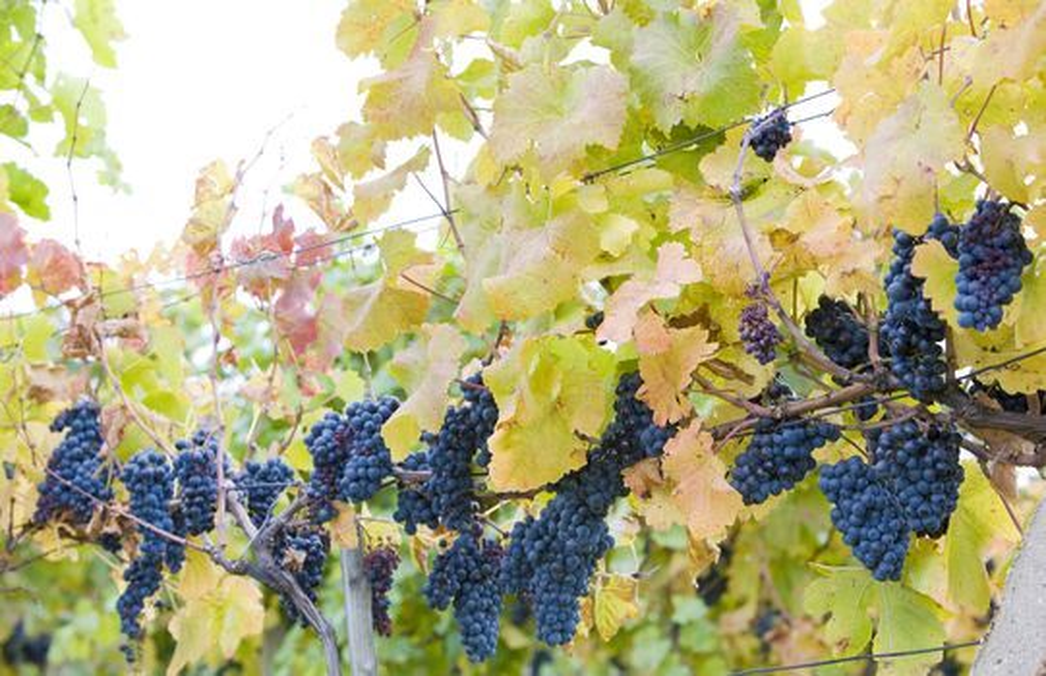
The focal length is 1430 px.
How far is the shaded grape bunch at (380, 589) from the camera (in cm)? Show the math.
Edges: (381, 545), (381, 635)
Physical size ≈ 15.2 cm
Size in pixels = 635 - 545 = 90 px
Distance from the camera = focal length * physical size / size in pixels = 1430 * 15.2 / 90 = 241.5 cm
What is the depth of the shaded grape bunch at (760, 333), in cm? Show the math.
Edges: (745, 307), (773, 360)
Physical size ≈ 6.9 cm
Size in pixels = sqrt((773 - 745)^2 + (360 - 307)^2) = 60 px
Distance from the camera = focal length * physical size / size in pixels = 1430 * 6.9 / 60 = 164.4 cm
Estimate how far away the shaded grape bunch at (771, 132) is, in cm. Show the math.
Edges: (753, 151), (788, 118)
Physical size ≈ 5.9 cm
Size in pixels = sqrt((788 - 753)^2 + (151 - 118)^2) = 48 px
Distance from the camera = focal length * physical size / size in pixels = 1430 * 5.9 / 48 = 175.8 cm
